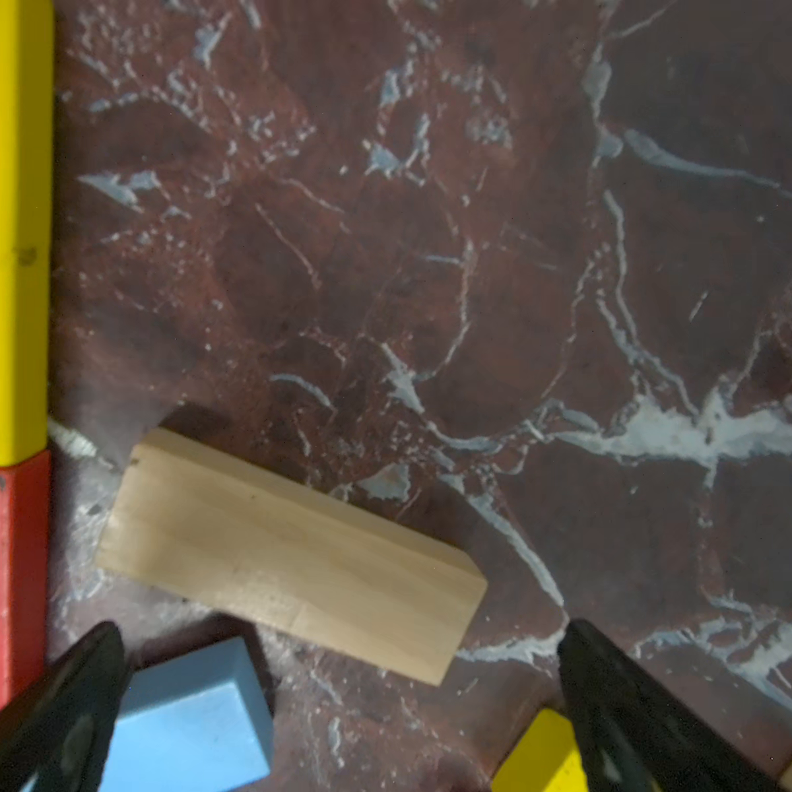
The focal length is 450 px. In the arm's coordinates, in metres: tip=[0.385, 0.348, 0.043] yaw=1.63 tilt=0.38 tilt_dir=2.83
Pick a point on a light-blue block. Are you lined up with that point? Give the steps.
Light-blue block: pixel (194, 719)
Spot straight below the gripper: (336, 608)
Gap right in the image ≈ -0.035 m
Gap up in the image ≈ -0.026 m
Image right, in the arm's axes = (cos(yaw), sin(yaw)) = (cos(1.63), sin(1.63)) = (-0.059, 0.998)
Image up, in the arm's axes = (-sin(yaw), cos(yaw)) = (-0.998, -0.059)
Move = gap right · image right + gap up · image up = -0.035 · (-0.059, 0.998) + (-0.026) · (-0.998, -0.059) = (0.028, -0.033) m
Target = tip + move = (0.385, 0.348) + (0.028, -0.033) = (0.413, 0.315) m
Length of the move = √(0.028² + (-0.033)²) = 0.043 m
Lined up (within 0.02 m)? 0.043 ≥ 0.02, so no
